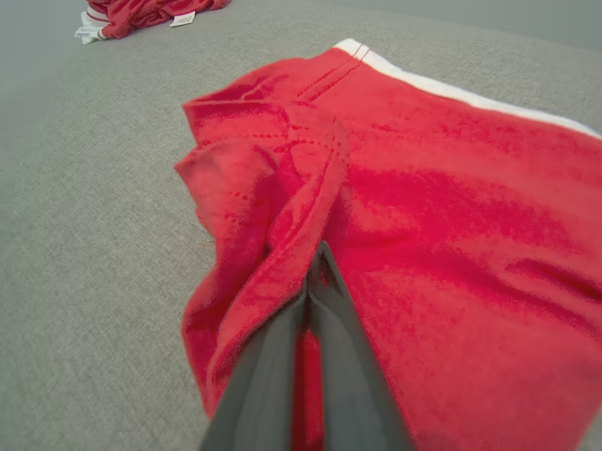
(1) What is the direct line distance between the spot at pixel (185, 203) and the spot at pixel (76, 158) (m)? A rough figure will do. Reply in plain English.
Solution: Measured in 3D, the distance from the spot at pixel (185, 203) to the spot at pixel (76, 158) is 0.12 m.
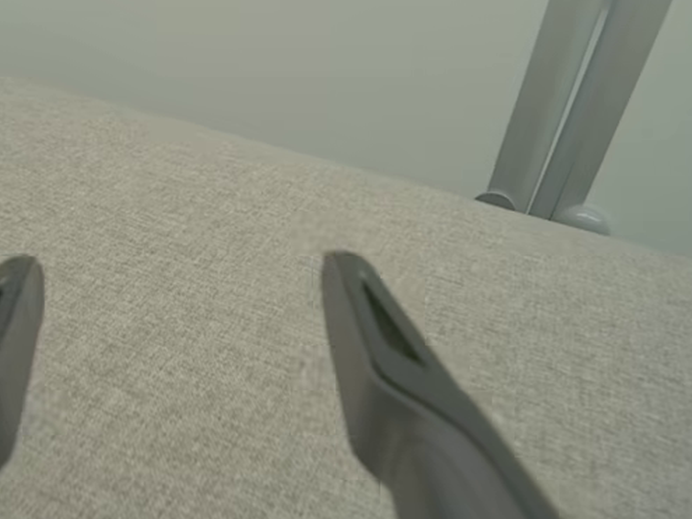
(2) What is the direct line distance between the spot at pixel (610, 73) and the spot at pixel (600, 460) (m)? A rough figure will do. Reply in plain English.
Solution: Measured in 3D, the distance from the spot at pixel (610, 73) to the spot at pixel (600, 460) is 0.44 m.
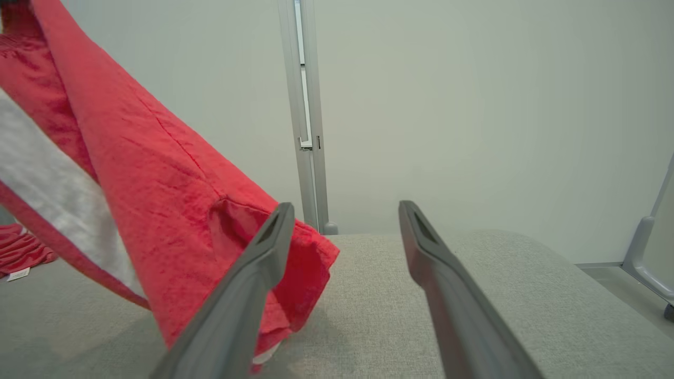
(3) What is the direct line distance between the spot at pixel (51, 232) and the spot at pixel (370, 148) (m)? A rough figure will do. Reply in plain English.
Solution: Measured in 3D, the distance from the spot at pixel (51, 232) to the spot at pixel (370, 148) is 0.63 m.
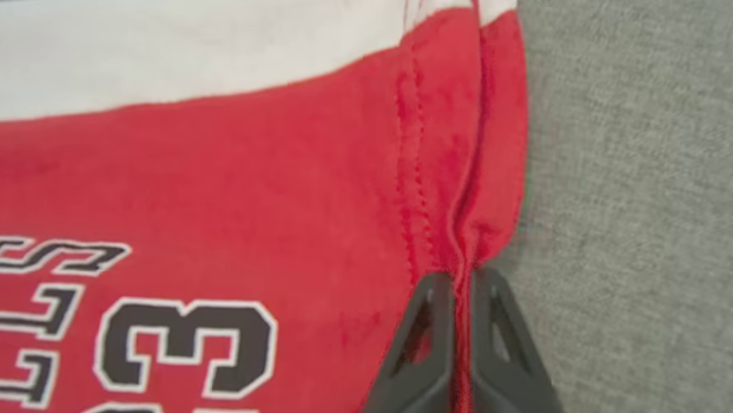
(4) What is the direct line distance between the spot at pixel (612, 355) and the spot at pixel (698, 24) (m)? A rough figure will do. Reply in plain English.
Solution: Measured in 3D, the distance from the spot at pixel (612, 355) to the spot at pixel (698, 24) is 0.09 m.
